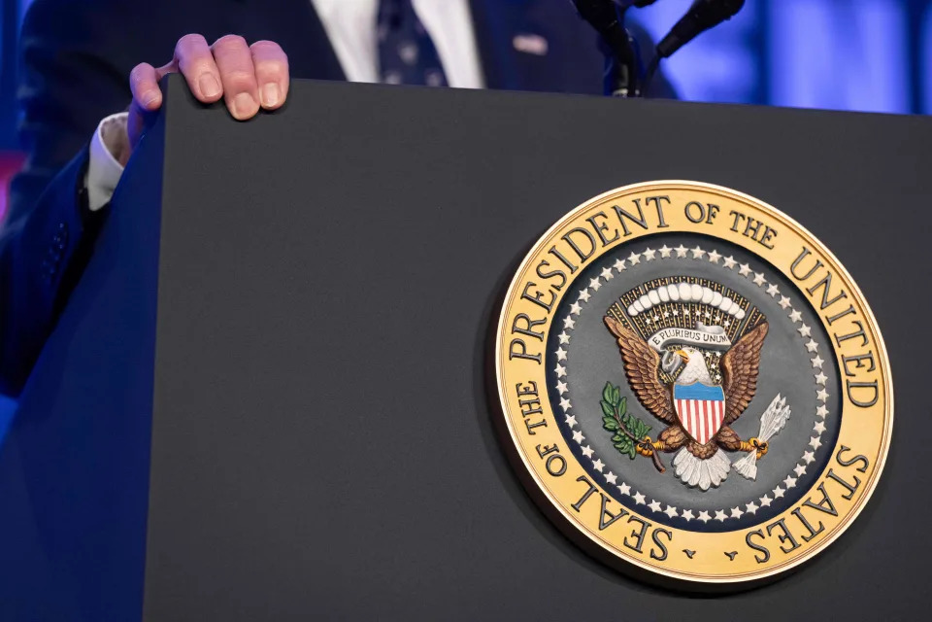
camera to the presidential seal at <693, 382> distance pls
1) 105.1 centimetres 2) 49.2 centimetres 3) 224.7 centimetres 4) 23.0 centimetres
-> 1
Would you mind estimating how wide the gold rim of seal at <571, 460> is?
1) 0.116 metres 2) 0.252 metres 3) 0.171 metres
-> 2
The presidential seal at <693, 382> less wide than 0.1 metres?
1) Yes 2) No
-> 2
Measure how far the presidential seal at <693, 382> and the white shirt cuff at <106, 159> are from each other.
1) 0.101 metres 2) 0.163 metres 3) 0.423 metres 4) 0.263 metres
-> 3
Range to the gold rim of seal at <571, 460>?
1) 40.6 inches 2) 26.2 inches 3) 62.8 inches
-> 1
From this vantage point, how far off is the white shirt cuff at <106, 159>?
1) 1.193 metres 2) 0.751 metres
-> 1
